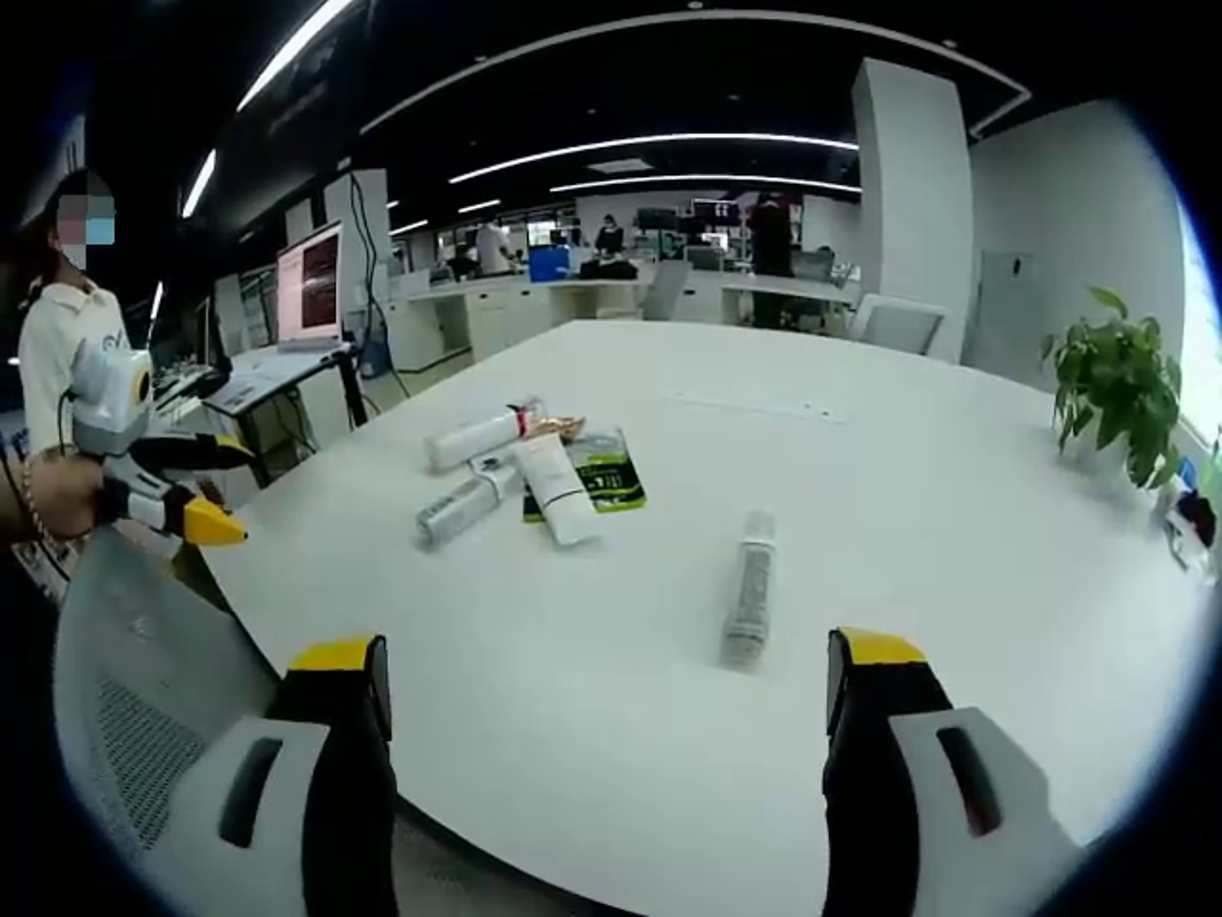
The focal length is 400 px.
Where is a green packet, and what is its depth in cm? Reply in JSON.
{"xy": [600, 457], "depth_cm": 45.5}
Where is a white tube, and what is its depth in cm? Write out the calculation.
Pixel: (558, 488)
Opposite edges: (537, 499), (580, 477)
Size in the image = √((580 - 537)² + (499 - 477)²) = 48 px
True size ≈ 4.4 cm
Depth = focal length × true size / size in the image = 400 × 4.4 / 48 = 36.7 cm
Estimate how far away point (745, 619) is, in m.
0.223
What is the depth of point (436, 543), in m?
0.335
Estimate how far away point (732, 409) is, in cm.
56.3
